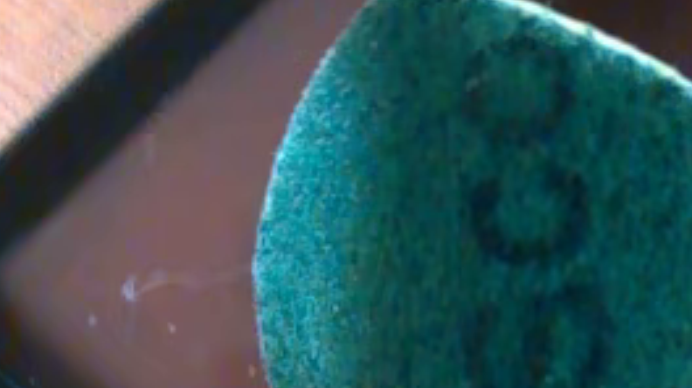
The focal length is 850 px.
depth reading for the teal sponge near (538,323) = 0.066 m
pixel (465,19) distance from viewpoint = 0.072 m
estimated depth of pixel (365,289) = 0.071 m
